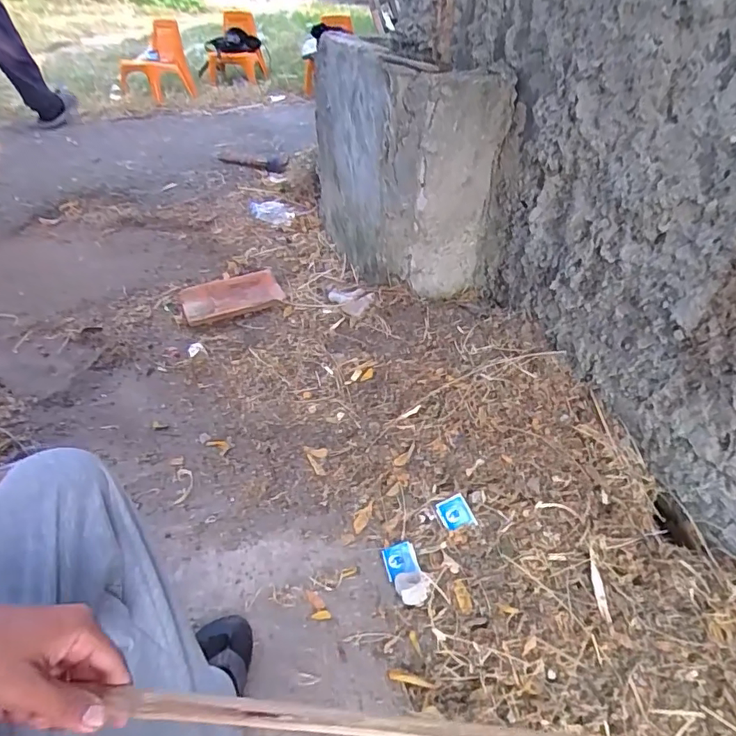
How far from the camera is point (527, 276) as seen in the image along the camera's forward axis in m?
1.264

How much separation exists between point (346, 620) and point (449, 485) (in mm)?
322

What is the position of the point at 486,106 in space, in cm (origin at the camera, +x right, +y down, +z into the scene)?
(26.0, -57.2, 112.1)

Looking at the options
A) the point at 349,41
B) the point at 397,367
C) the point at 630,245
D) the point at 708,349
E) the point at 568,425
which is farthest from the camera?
the point at 349,41

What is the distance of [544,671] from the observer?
0.770 m

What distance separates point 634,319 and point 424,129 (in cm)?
62.0

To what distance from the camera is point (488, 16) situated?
3.823ft

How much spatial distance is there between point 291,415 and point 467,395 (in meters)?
0.407

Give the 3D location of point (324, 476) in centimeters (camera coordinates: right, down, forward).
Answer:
(-9.0, 22.6, 107.0)

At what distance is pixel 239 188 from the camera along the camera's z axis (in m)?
2.127

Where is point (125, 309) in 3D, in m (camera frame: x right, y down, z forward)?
(-0.724, -0.175, 1.532)

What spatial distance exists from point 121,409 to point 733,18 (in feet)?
4.469

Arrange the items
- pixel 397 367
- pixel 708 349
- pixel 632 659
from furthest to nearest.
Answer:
1. pixel 397 367
2. pixel 708 349
3. pixel 632 659

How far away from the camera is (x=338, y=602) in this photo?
2.882 feet

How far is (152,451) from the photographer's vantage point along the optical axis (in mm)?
1131

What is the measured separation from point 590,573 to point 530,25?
107.7 cm

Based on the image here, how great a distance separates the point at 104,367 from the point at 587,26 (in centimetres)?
131.0

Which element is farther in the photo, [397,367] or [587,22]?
[397,367]

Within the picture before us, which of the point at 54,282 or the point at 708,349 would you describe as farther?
the point at 54,282

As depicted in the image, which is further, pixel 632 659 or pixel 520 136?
pixel 520 136

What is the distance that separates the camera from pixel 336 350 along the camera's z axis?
1321 mm

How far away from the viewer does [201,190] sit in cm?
212.7

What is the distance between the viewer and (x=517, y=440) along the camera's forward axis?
1089mm
